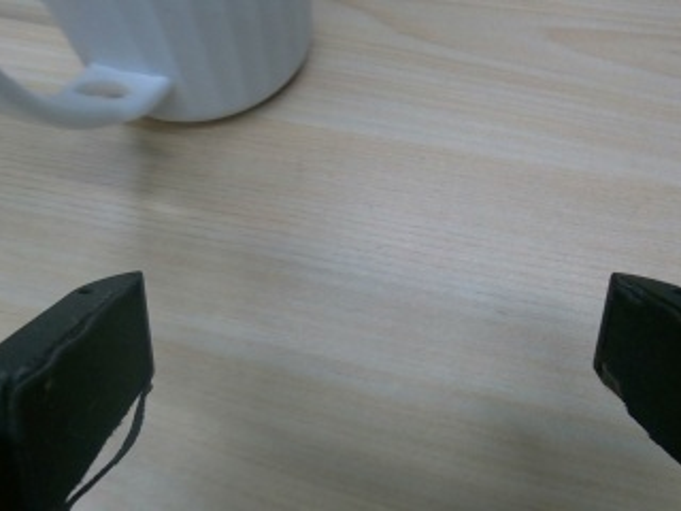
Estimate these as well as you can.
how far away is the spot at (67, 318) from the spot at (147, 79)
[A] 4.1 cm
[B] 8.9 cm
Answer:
[B] 8.9 cm
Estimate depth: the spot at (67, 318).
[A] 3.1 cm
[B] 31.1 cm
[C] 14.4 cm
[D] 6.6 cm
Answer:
[D] 6.6 cm
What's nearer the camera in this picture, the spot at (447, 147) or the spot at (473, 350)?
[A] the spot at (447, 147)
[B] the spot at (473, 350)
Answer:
[B] the spot at (473, 350)
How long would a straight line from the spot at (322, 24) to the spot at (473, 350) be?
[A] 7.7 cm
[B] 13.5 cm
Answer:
[B] 13.5 cm
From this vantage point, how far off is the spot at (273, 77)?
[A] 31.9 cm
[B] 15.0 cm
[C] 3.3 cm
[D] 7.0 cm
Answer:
[B] 15.0 cm
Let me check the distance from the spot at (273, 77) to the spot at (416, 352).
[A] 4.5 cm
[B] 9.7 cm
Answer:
[B] 9.7 cm
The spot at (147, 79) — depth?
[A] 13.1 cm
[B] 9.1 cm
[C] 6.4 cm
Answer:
[A] 13.1 cm
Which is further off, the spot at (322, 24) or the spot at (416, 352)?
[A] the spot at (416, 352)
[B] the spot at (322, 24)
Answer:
[B] the spot at (322, 24)
